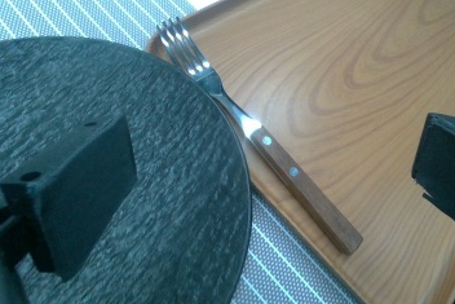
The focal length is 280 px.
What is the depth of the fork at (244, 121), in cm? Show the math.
Physical size ≈ 20.7 cm
Edges: (161, 23), (353, 251)
Apparent size = √((353 − 161)² + (251 − 23)²) = 298 px
Depth = focal length × physical size ÷ apparent size = 280 × 20.7 ÷ 298 = 19.4 cm
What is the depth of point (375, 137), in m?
0.217
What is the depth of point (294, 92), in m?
0.218
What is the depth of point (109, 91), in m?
0.176
